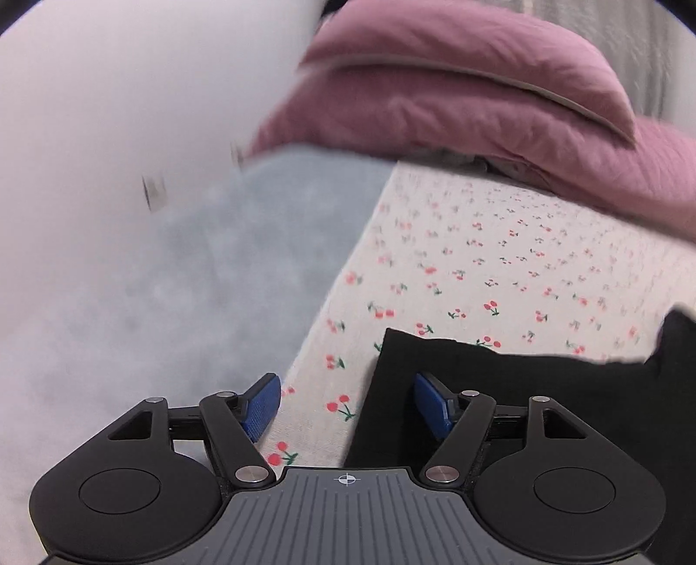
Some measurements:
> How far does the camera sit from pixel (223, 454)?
Around 0.066 m.
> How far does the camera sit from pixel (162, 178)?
Around 0.915 m.
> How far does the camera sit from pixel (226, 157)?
Around 1.182 m.
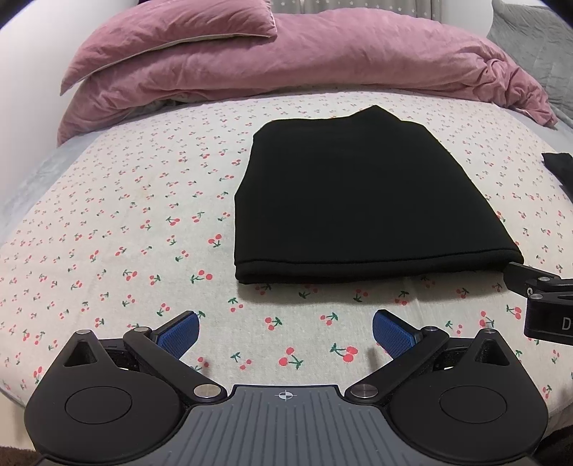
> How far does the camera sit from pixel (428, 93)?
Around 0.611 m.
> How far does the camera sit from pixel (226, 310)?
Around 0.196 m.
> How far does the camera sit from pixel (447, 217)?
Around 0.202 m.
